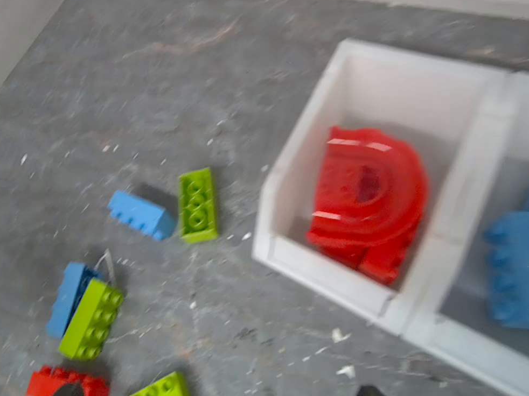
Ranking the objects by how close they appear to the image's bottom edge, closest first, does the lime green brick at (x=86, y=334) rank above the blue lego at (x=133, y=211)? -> yes
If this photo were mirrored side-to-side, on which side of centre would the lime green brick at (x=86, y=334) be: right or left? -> right
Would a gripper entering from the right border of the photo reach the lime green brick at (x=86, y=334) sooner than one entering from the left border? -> no
